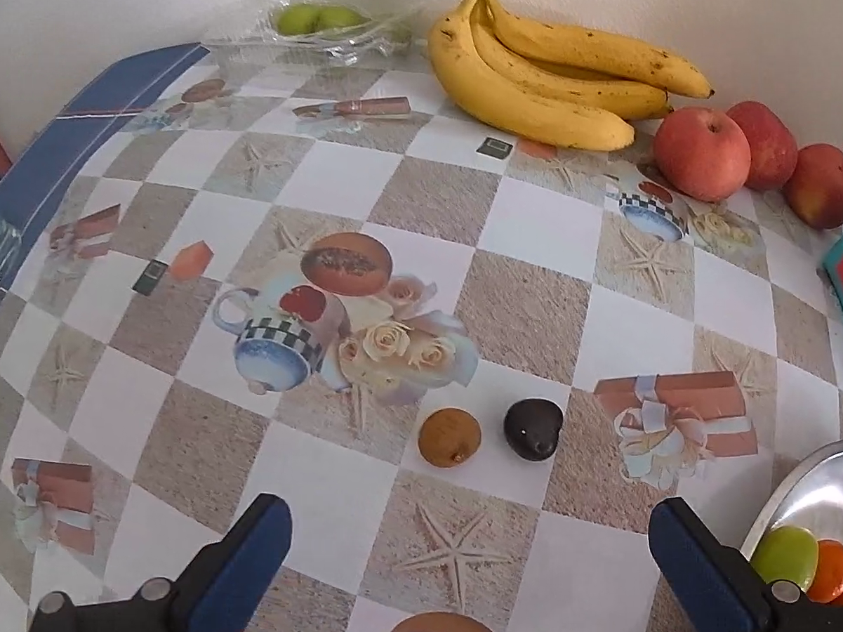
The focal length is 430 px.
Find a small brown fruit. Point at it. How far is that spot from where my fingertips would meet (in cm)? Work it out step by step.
Where the fingertips would meet: at (465, 483), depth ≈ 13.1 cm
Small brown fruit: at (449, 437), depth ≈ 17.1 cm
Forward = object depth - fingertip depth = 17.1 - 13.1 = 4.0 cm
Right of the fingertips ≈ -0.6 cm
Down from the fingertips ≈ -0.8 cm
Straight-line distance = √(forward² + right² + down²) = √(4.0² + (-0.6)² + (-0.8)²) = 4.1 cm
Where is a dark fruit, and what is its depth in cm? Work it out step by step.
Position in the image: (533, 428)
Edges: (523, 459), (538, 398)
Size in the image = √((538 - 523)² + (459 - 398)²) = 63 px
Physical size ≈ 2.7 cm
Depth = focal length × physical size / size in the image = 430 × 2.7 / 63 = 18.4 cm
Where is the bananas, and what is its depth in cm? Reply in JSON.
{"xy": [551, 81], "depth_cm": 26.4}
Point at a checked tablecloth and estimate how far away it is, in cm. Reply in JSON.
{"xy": [530, 242], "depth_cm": 23.4}
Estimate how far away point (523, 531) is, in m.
0.181
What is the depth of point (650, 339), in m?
0.218
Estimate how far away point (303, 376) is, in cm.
20.0
